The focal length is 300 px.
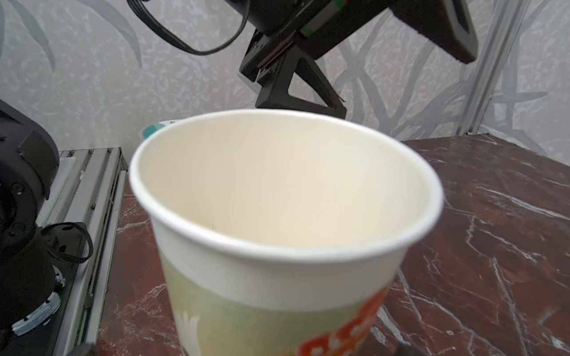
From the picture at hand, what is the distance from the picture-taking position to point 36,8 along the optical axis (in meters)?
0.38

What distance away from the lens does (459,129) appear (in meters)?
0.74

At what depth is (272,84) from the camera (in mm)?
235

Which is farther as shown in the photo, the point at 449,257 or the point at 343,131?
the point at 449,257

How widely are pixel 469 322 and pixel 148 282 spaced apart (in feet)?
0.90

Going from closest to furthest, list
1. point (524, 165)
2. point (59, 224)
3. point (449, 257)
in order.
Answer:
point (59, 224), point (449, 257), point (524, 165)

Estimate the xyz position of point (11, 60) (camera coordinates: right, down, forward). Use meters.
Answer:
(-0.402, -0.161, 0.390)

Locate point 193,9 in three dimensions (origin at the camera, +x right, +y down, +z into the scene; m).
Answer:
(-0.144, -0.242, 0.453)

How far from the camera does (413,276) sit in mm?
305

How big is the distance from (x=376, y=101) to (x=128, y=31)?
47.3 cm

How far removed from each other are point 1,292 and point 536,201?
1.961 feet

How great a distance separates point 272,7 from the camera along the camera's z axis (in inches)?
6.72

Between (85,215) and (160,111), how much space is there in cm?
22.7

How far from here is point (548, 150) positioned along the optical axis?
62.0 cm

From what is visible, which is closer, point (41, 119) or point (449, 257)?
point (449, 257)

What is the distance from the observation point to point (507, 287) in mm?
307

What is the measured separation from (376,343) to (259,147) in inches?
7.36

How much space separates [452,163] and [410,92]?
0.19 metres

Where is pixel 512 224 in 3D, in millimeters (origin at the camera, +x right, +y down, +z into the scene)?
(268, 53, 402)

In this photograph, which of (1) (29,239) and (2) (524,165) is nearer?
(1) (29,239)

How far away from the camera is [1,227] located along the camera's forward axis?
148 millimetres

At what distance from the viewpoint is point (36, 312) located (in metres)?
0.20

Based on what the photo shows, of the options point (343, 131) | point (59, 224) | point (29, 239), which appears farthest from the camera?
point (59, 224)
